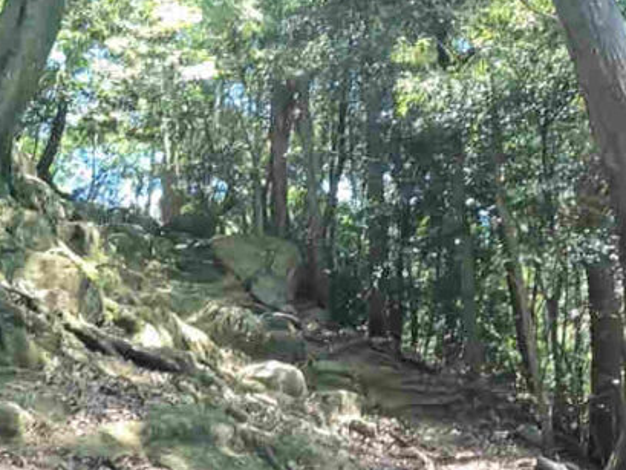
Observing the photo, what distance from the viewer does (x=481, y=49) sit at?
50.0 feet

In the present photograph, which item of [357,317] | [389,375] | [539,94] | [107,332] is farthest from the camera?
[357,317]

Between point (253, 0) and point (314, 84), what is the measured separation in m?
2.54

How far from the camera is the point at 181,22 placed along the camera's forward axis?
20.7 metres

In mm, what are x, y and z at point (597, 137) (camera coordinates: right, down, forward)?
(2138, -751, 7286)

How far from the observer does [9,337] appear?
838cm

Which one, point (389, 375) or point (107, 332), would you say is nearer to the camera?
point (107, 332)

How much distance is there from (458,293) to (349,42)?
623cm

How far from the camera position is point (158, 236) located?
23.1 meters

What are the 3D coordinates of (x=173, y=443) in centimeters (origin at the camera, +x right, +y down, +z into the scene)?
(-126, 188, 786)

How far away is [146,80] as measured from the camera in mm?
22547

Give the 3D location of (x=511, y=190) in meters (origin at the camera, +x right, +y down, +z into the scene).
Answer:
(3.15, -0.72, 15.16)

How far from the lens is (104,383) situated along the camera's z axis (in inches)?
350

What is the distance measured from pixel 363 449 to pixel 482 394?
5808 millimetres

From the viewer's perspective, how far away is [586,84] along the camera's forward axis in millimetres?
7311

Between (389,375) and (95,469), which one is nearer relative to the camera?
(95,469)

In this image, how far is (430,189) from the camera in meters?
17.9

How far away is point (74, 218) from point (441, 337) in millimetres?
9309

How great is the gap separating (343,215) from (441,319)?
378 cm

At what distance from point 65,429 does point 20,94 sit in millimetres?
7294

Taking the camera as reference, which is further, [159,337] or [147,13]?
[147,13]

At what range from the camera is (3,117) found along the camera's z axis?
41.7 ft

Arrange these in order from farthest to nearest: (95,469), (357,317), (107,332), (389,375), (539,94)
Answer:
(357,317), (389,375), (539,94), (107,332), (95,469)
